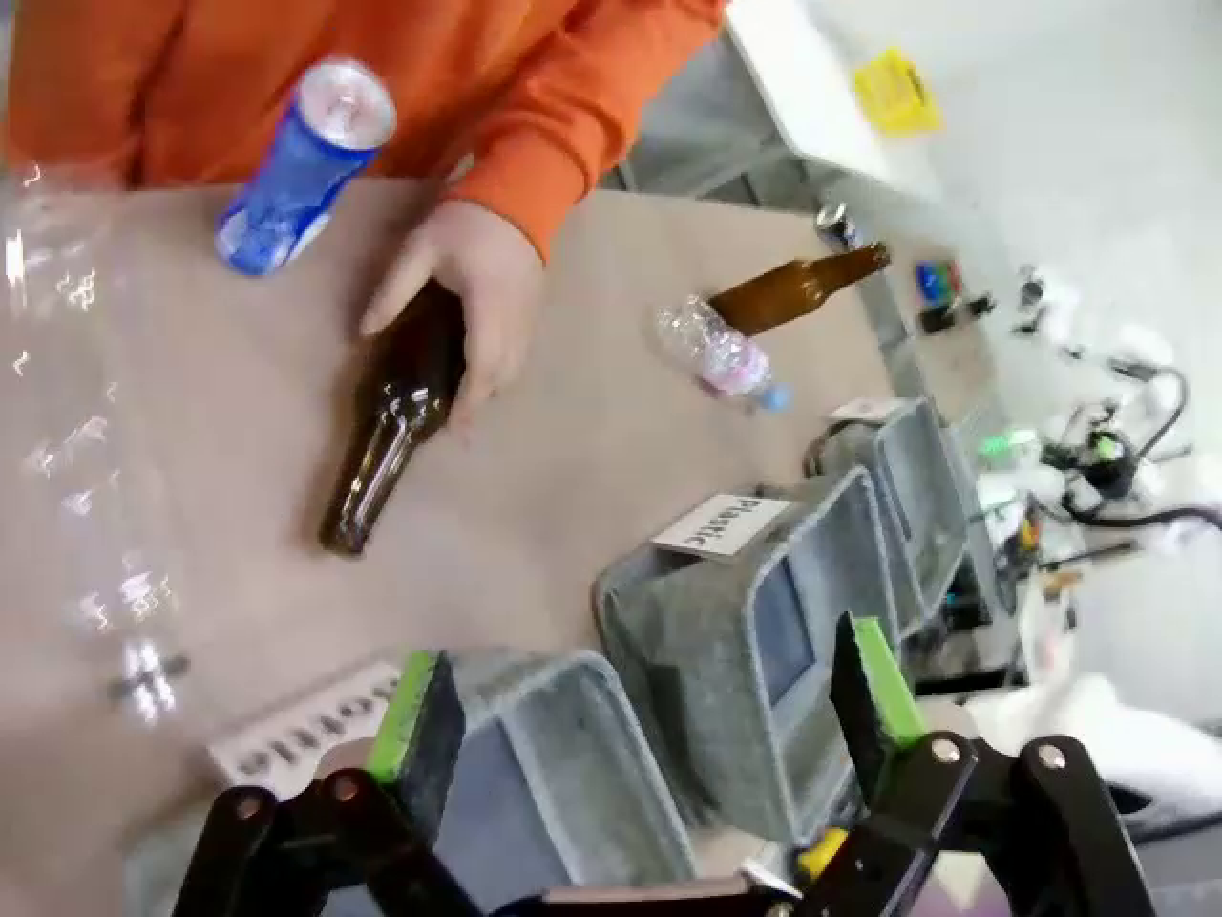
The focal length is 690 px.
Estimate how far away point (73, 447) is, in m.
0.26
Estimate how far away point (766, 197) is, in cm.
286.6
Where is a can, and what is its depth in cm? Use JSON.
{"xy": [337, 123], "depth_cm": 26.4}
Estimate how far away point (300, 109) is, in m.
0.25
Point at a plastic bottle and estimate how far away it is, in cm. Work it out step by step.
Position in the image: (701, 344)
Edges: (704, 381), (742, 335)
Size in pixels = √((742 - 704)² + (381 - 335)²) = 60 px
Real size ≈ 5.5 cm
Distance = focal length × real size / size in pixels = 690 × 5.5 / 60 = 63.2 cm
